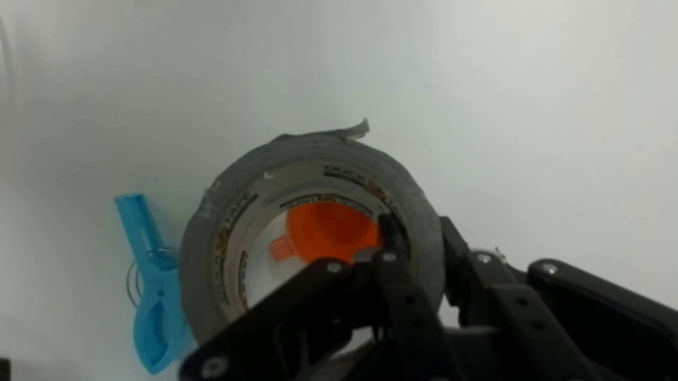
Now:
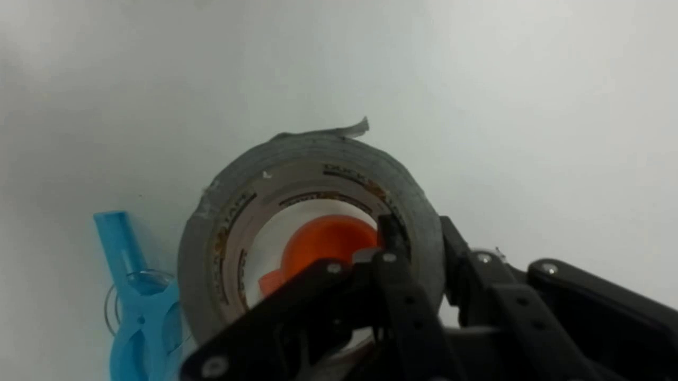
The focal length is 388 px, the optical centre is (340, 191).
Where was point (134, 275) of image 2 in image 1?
[152, 253]
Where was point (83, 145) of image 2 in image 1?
[101, 132]
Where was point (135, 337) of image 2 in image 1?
[156, 308]
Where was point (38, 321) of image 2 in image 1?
[66, 294]
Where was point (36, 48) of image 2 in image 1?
[53, 40]
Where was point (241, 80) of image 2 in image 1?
[248, 70]
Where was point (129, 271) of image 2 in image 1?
[148, 248]
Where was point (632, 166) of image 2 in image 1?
[614, 152]
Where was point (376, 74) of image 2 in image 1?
[375, 65]
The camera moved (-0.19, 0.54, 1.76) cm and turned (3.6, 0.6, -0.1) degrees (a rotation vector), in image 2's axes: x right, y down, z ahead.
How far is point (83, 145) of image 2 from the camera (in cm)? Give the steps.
Match in image 1: (101, 132)
Lens distortion: small
With the camera's turn undone = (101, 132) rotated by (-3.6, -0.6, 0.1) degrees = (97, 156)
Parallax in x = 97 − 83 = 14 px
Pixels from centre = 97 − 340 = -243 px
Depth = (focal length × move right − pixels from centre × move ahead) ÷ parallax = (388 × (-0.19) − (-243) × 1.76) ÷ 14 = (-73.72 − (-427.68)) ÷ 14 = 353.96 ÷ 14 = 25.3 cm
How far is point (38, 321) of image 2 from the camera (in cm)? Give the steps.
Match in image 1: (66, 294)
Lens distortion: small
With the camera's turn undone = (66, 294) rotated by (-3.6, -0.6, 0.1) degrees = (54, 321)
Parallax in x = 54 − 38 = 16 px
Pixels from centre = 54 − 340 = -286 px
Depth = (focal length × move right − pixels from centre × move ahead) ÷ parallax = (388 × (-0.19) − (-286) × 1.76) ÷ 16 = (-73.72 − (-503.36)) ÷ 16 = 429.64 ÷ 16 = 26.9 cm
